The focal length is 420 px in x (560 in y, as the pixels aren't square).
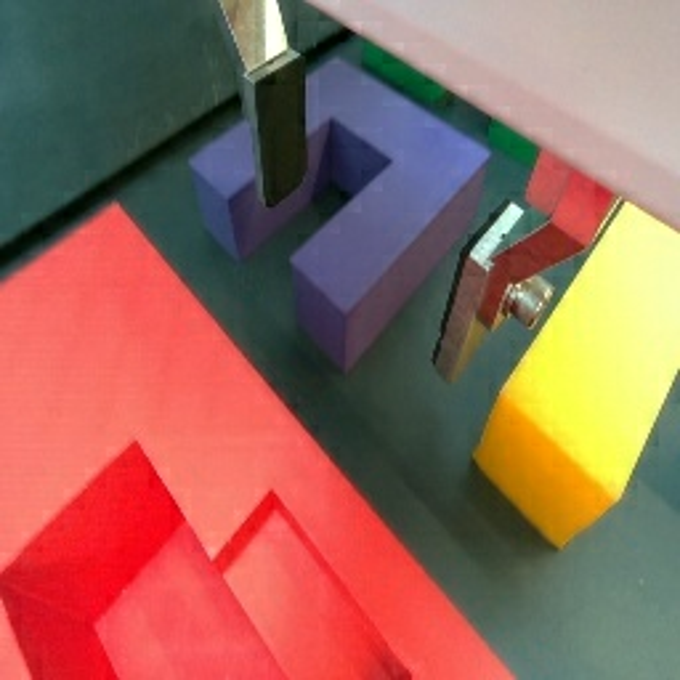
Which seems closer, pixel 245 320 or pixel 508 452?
pixel 508 452

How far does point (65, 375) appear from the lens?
109mm

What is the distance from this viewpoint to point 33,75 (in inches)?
7.93

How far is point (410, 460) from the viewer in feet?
0.510

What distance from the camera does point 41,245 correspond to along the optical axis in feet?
0.688

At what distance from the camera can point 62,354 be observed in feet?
0.367

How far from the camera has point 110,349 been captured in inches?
4.44

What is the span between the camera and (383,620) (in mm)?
83

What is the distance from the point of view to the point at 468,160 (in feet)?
0.616

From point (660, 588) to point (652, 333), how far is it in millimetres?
63

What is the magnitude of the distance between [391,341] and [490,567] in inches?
2.97

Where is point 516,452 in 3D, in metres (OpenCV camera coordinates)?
(0.059, 0.026, 0.133)

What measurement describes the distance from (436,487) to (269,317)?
0.292ft

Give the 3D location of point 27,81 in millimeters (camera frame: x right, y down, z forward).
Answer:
(-148, -96, 201)

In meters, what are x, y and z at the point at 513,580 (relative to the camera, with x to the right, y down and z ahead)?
(0.060, 0.059, 0.136)

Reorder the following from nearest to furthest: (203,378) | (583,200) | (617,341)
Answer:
1. (583,200)
2. (203,378)
3. (617,341)

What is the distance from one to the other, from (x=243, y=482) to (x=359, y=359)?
8.8 centimetres

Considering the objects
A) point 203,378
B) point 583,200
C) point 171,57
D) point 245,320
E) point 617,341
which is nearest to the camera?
point 583,200

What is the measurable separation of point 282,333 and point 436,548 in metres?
0.090

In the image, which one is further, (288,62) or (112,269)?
(288,62)

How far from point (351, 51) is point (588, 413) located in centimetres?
25.0

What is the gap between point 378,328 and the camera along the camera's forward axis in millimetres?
179
